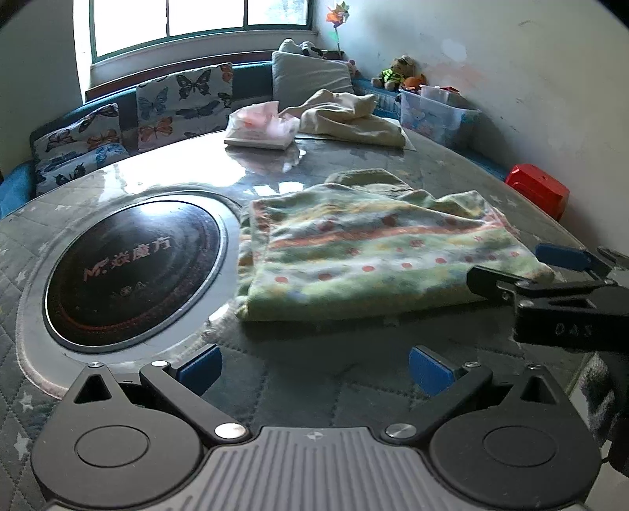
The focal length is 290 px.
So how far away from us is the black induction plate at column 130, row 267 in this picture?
~26.7 centimeters

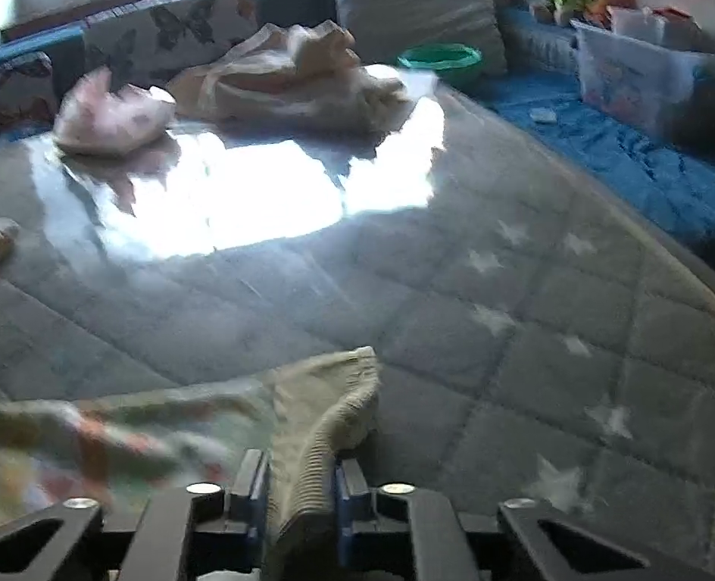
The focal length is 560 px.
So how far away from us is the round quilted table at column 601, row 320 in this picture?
~25.7 centimeters

